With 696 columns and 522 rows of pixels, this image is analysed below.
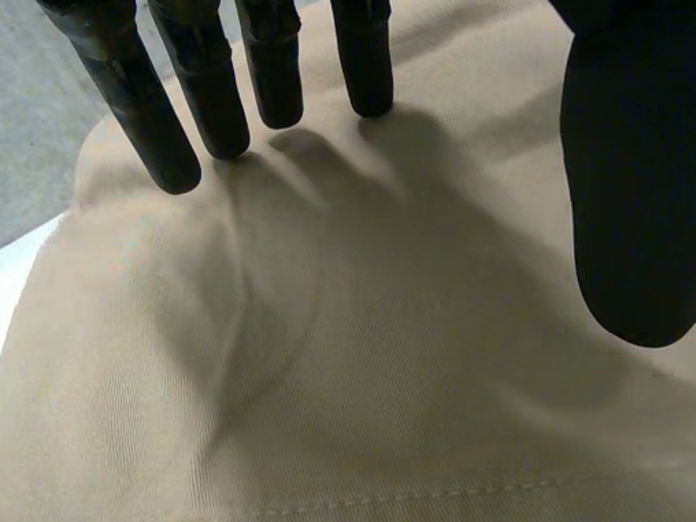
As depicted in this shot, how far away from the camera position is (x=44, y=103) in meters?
0.671

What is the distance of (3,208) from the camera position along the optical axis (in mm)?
673

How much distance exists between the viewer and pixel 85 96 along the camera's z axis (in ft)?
2.270

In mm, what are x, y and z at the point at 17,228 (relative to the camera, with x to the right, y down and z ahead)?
(-412, -41, 683)

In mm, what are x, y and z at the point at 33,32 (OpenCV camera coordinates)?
(-371, -271, 651)

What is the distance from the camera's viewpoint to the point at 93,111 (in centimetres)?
70.1

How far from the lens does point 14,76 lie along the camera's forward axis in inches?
25.62

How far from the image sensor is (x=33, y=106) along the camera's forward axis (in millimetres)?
666

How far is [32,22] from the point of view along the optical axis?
2.126 feet

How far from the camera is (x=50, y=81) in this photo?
0.669m

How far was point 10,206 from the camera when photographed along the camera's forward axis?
0.675 m
